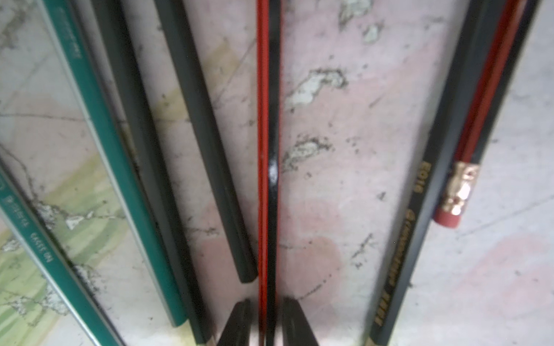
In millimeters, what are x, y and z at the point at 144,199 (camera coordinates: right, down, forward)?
(-44, 8, 79)

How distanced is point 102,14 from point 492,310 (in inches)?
6.11

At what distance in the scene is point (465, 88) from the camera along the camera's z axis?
0.07 meters

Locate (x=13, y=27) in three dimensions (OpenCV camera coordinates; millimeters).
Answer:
(-75, -39, 67)

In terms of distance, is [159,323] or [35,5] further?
[159,323]

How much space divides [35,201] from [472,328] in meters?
0.17

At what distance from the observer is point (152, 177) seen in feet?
0.25

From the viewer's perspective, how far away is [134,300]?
0.316 feet

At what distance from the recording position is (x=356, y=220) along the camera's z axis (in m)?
0.08

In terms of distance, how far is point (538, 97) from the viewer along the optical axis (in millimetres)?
71

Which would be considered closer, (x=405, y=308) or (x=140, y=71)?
(x=140, y=71)

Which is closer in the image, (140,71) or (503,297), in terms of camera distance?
(140,71)

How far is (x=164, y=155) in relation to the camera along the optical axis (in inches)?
3.06

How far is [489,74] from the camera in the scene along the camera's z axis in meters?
0.07

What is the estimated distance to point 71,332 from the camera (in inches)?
4.04

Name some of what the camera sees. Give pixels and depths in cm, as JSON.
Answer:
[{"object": "pink flowered counter", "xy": [527, 285], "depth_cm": 9.0}, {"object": "black pencil", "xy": [410, 229], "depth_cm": 7.8}, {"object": "eraser-tipped pencil", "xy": [458, 190], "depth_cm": 7.4}, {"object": "glossy red-and-black pencil", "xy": [268, 133], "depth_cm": 7.0}]

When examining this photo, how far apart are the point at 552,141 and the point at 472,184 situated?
27 mm
